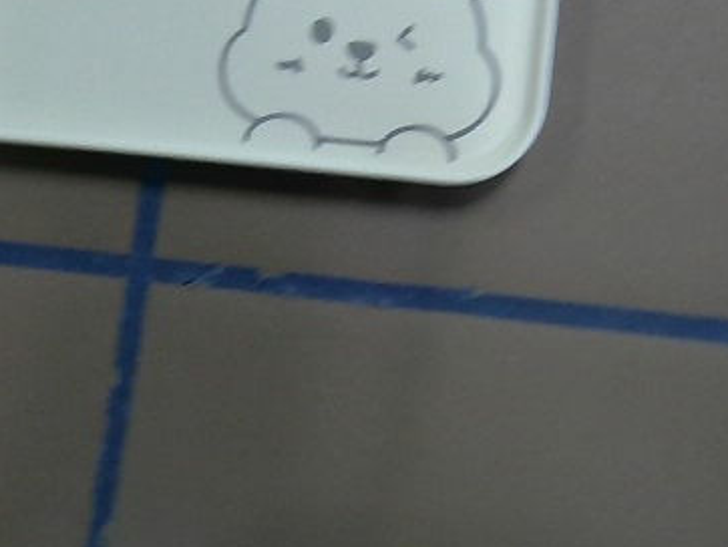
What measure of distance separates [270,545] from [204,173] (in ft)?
0.495

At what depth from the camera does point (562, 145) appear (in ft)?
1.225

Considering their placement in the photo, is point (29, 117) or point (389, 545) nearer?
point (389, 545)

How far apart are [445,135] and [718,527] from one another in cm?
18.5

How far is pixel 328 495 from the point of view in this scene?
1.185ft

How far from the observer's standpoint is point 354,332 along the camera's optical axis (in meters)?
0.368

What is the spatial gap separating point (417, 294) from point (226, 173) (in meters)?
0.092

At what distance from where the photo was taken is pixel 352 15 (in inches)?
15.10

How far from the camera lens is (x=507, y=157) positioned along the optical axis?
14.30 inches

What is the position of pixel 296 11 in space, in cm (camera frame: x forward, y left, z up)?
(38.5, 2.8, 10.8)

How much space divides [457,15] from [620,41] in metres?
0.067

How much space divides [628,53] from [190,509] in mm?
252

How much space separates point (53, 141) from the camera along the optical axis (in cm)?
37.4

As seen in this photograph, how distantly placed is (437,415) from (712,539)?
0.376 ft

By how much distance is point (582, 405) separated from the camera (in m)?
0.360

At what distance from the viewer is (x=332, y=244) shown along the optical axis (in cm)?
37.3

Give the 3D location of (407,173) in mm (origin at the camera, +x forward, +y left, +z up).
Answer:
(364, -17, 39)

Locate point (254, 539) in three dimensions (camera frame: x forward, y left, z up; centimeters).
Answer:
(36.1, 4.3, -10.4)

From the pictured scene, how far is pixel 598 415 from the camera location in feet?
1.180
